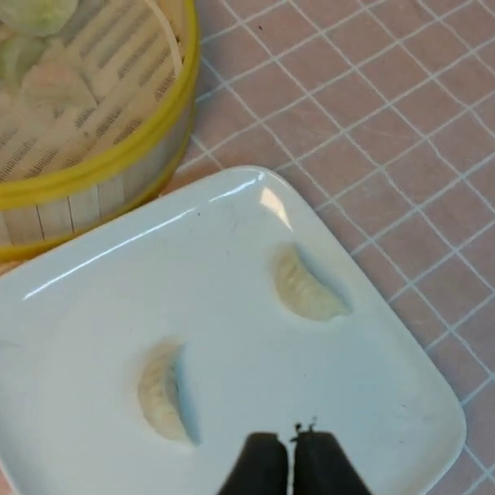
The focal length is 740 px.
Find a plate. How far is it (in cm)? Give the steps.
Location: (159, 278)
Opposite edges: (12, 484), (388, 306)
Apparent span = sqrt((388 - 12)^2 + (484 - 306)^2) = 416 px
True span: about 24.1 cm
Depth = focal length * true span / apparent span = 740 * 24.1 / 416 = 42.9 cm
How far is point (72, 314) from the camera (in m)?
0.436
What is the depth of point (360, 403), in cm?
44.8
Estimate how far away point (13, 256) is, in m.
0.446
